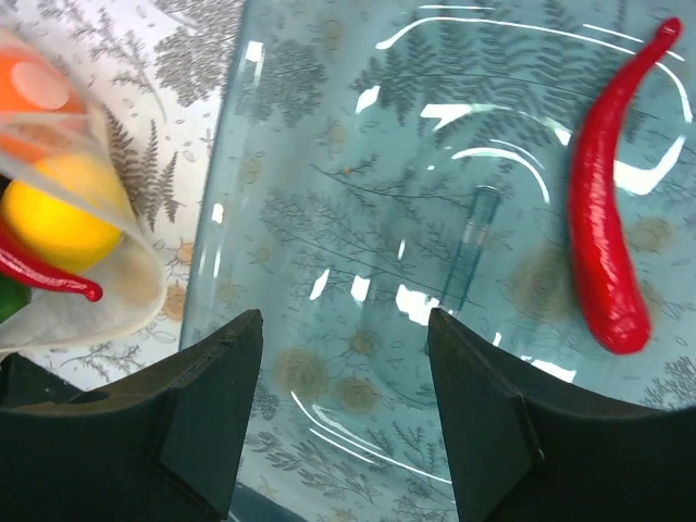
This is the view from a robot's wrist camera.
How far from the camera would you say the tray at x=359, y=218 is? Answer in a sentence.
Its depth is about 10.5 inches.
For this image, determine the depth of the chili at x=604, y=218. Tell me briefly.
Roughly 8.1 inches.
What is the depth value of point x=179, y=330? Tell me briefly.
Depth: 12.5 inches.
Where along the depth axis is point x=40, y=311, counting from the camera? Tell me briefly.
Approximately 13.9 inches.
Which is nearer in depth, point x=318, y=320 or point x=650, y=94? Answer in a sentence.
Point x=650, y=94 is nearer.
10 inches: is point x=594, y=107 farther than that from the camera? Return a boolean.
false
